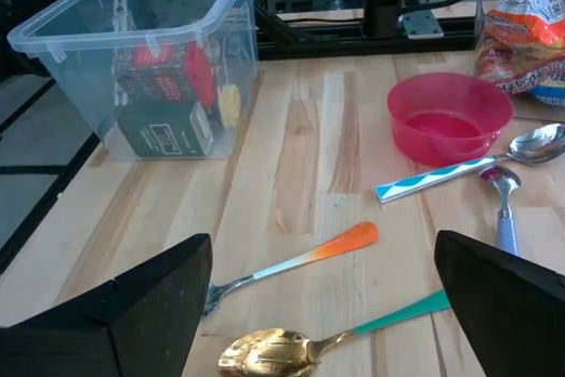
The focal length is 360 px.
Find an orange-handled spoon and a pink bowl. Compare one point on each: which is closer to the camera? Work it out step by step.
Orange-handled spoon: pixel (359, 236), depth ≈ 30.0 cm
Pink bowl: pixel (450, 111), depth ≈ 40.2 cm
Compare the depths: 30.0 < 40.2
Answer: orange-handled spoon
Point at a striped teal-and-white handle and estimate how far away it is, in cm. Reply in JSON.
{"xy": [405, 186], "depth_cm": 32.3}
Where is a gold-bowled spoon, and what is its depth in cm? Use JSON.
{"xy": [271, 360], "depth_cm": 22.0}
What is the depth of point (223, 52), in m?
0.342
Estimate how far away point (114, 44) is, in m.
0.279
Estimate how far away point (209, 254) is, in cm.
10.5
